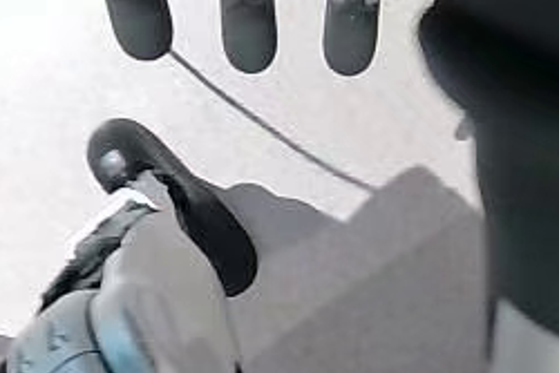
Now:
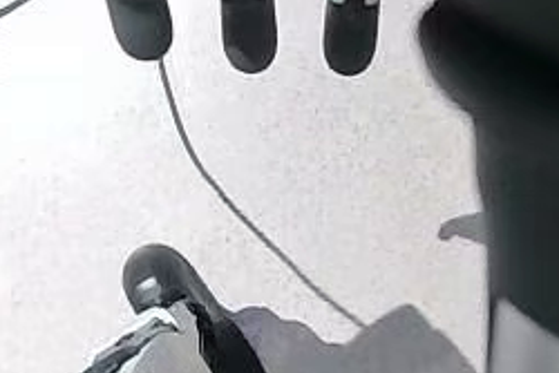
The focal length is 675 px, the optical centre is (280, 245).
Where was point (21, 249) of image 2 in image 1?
out of view
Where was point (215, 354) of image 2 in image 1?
[194, 223]
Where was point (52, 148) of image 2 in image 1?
out of view
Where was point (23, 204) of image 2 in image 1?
out of view
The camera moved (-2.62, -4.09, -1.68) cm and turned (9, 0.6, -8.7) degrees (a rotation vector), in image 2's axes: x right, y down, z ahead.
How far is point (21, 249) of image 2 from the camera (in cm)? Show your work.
Same point in image 1: out of view, so can't triangulate
Estimated depth ≈ 66.7 cm
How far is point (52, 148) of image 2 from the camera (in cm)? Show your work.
Same point in image 1: out of view, so can't triangulate
Estimated depth ≈ 66.0 cm
